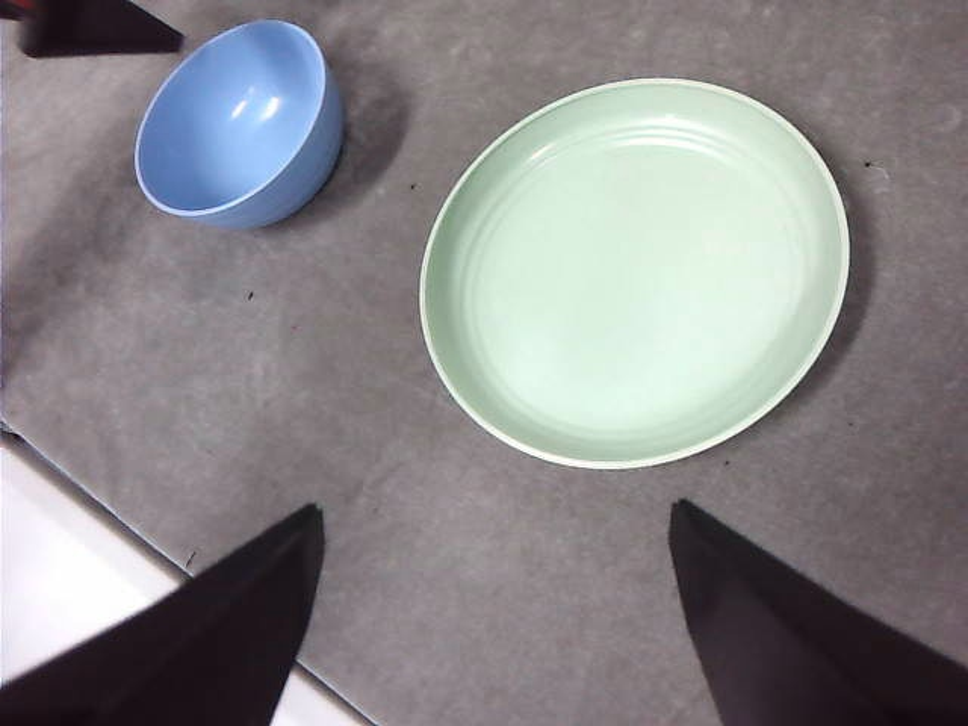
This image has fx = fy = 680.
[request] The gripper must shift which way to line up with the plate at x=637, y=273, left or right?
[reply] Right
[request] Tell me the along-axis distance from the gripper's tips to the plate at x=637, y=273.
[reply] 23.2 cm
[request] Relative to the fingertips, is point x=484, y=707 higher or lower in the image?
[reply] Lower
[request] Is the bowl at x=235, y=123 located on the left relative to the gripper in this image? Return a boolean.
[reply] True
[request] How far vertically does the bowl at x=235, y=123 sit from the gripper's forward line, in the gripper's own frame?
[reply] Up: 5.5 cm
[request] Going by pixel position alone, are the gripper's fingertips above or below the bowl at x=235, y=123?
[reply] Below
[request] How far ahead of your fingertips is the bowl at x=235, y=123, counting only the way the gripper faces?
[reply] 38.4 cm
